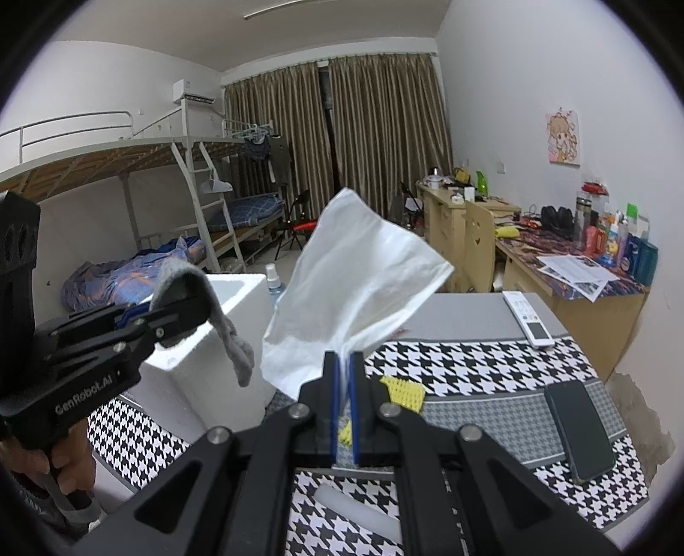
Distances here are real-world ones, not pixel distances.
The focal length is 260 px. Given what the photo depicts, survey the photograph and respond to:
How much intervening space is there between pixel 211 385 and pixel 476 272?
47.62 inches

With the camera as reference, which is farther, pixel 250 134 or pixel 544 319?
pixel 250 134

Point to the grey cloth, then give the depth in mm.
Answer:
(226,326), 167 mm

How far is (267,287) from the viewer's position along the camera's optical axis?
31.8cm

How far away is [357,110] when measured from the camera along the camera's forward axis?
3170 millimetres

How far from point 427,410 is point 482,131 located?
266.5 centimetres

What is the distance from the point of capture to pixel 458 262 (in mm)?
1746

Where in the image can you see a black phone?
(582, 428)

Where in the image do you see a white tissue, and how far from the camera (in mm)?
[359,291], 128 mm

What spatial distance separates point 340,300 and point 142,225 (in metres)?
3.000

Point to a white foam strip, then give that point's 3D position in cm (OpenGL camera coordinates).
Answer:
[355,510], at (1.3, -21.7, -17.4)

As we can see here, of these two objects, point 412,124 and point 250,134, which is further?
point 412,124

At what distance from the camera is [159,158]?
1913mm

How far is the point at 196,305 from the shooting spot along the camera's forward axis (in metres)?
0.142

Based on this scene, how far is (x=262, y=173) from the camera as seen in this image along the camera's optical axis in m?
3.745

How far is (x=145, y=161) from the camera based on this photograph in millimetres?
1794

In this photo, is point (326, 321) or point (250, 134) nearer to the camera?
point (326, 321)

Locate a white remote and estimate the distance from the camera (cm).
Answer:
(529,317), 39.8 cm

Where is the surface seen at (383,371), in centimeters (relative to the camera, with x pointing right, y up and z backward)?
(6.1, -13.6, -36.3)

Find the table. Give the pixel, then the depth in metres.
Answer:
[471,364], 0.348 metres

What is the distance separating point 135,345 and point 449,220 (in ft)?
6.273

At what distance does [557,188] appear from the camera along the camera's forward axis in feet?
3.420

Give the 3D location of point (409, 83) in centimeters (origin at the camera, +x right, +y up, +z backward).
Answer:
(94.1, 276.2, -287.8)
